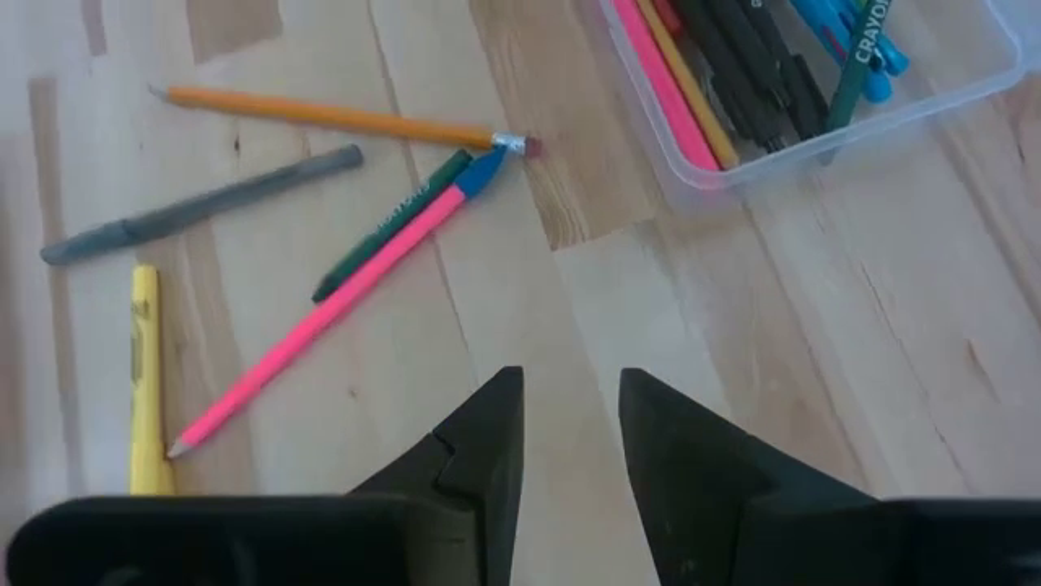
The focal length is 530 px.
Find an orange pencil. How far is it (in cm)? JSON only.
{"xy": [265, 106], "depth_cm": 24.1}
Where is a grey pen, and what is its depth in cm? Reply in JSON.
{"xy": [124, 233], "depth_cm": 23.6}
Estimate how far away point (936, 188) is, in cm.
20.2
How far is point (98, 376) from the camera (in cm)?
22.7
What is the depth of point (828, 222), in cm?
20.4
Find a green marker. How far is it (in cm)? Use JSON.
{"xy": [439, 181], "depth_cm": 21.9}
